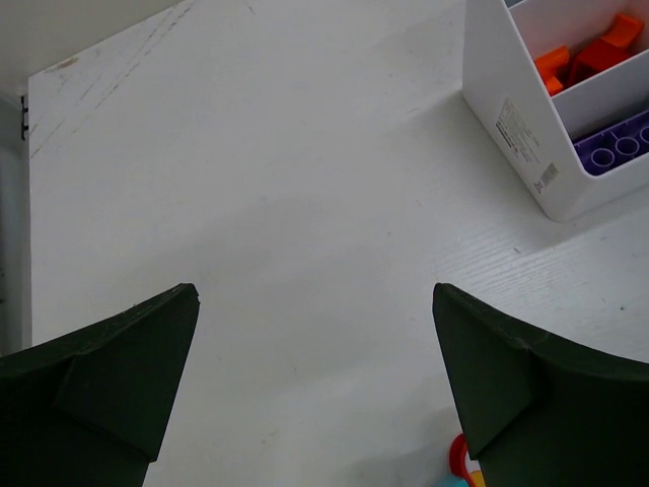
Pixel <592, 284> is less than 500mm from camera, true?
A. No
B. Yes
Answer: B
Compute the depth of pixel <169, 275> in camera coordinates.
A. 347mm
B. 689mm
Answer: A
How far back from the lens is pixel <371, 150>?
A. 339mm
B. 650mm
Answer: A
Between pixel <371, 150> and pixel <5, 282>, what's the distance?
A. 895mm
B. 467mm
Answer: B
From this vantage point, how far off is pixel <5, 282>?
A. 477mm
B. 339mm
Answer: A
Pixel <158, 214> — depth?
A. 372mm
B. 2398mm
C. 1288mm
D. 692mm
Answer: A
